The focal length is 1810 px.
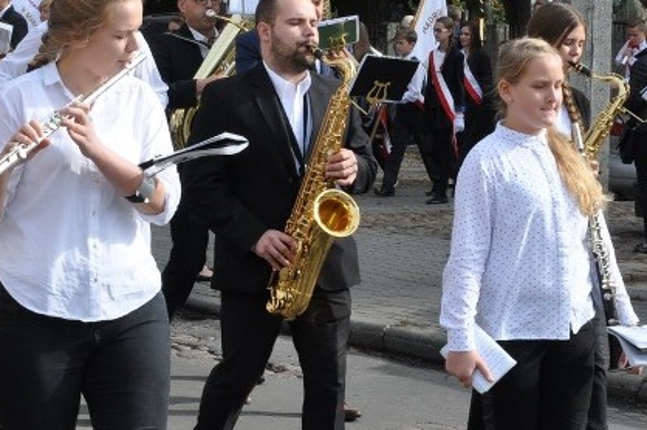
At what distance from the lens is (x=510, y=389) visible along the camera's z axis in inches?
208

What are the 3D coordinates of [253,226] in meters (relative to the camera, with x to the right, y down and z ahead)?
(-0.25, 0.04, 6.39)

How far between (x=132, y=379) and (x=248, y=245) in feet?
6.20

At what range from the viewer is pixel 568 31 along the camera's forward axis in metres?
6.52

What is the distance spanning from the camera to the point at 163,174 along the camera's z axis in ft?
15.2

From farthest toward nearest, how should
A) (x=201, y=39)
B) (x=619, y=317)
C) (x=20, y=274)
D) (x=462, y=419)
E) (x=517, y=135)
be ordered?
(x=201, y=39) → (x=462, y=419) → (x=619, y=317) → (x=517, y=135) → (x=20, y=274)

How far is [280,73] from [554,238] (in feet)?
5.02

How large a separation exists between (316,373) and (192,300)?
18.5ft

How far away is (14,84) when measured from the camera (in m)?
4.64

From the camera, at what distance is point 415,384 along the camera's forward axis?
9.42m

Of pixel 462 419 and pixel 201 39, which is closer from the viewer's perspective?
pixel 462 419

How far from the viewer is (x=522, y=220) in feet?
17.5

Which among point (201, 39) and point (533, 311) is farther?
point (201, 39)

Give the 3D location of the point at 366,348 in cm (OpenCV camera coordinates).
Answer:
(25, 79, 1064)

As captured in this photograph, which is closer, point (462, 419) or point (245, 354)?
point (245, 354)

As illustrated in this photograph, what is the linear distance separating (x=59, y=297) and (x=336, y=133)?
2074 millimetres

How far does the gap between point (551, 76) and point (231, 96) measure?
149 cm

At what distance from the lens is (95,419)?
4.52 metres

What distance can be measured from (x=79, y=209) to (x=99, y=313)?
272 millimetres

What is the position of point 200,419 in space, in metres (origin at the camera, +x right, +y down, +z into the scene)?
(-0.45, 0.76, 6.69)

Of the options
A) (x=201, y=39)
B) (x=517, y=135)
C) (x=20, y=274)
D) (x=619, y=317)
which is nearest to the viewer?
(x=20, y=274)

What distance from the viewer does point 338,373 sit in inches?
250

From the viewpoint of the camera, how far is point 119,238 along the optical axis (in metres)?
4.61
